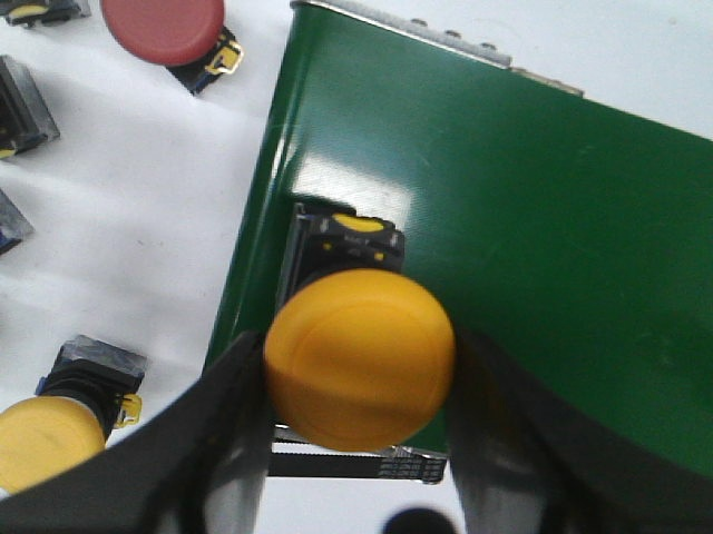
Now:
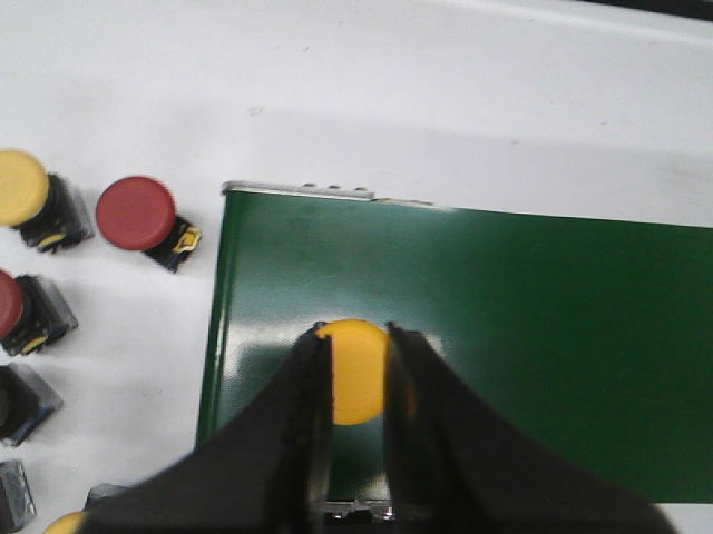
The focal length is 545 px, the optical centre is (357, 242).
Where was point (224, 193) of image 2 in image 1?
[296, 4]
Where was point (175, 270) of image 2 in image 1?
[198, 93]
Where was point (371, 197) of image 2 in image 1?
[507, 64]
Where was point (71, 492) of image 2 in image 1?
[39, 339]
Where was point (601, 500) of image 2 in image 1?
on the gripper
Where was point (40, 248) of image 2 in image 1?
[11, 20]
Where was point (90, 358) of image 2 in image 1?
[73, 183]
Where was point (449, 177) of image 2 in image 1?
[581, 45]
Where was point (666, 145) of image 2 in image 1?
out of view
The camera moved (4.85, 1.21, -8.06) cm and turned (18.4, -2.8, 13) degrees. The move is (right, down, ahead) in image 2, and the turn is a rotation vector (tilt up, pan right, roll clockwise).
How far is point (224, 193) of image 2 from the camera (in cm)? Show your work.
In image 1: (296, 4)
Lens distortion: small
With the camera's turn undone = (296, 4) rotated by (-18.4, 2.8, -13) degrees = (298, 207)
Shift in x = 298 - 224 = 74 px
Pixels from centre = 298 - 357 = -59 px
Depth = (focal length * move right - pixels from centre * move ahead) / shift = (545 * 4.85 - (-59) * (-8.06)) / 74 = (2643.25 - 475.54) / 74 = 2167.71 / 74 = 29.3 cm
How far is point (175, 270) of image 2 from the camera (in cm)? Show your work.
In image 1: (198, 93)
Lens distortion: small
With the camera's turn undone = (198, 93) rotated by (-18.4, 2.8, -13) degrees = (221, 306)
Shift in x = 221 - 175 = 46 px
Pixels from centre = 221 - 357 = -136 px
Depth = (focal length * move right - pixels from centre * move ahead) / shift = (545 * 4.85 - (-136) * (-8.06)) / 46 = (2643.25 - 1096.16) / 46 = 1547.09 / 46 = 33.6 cm
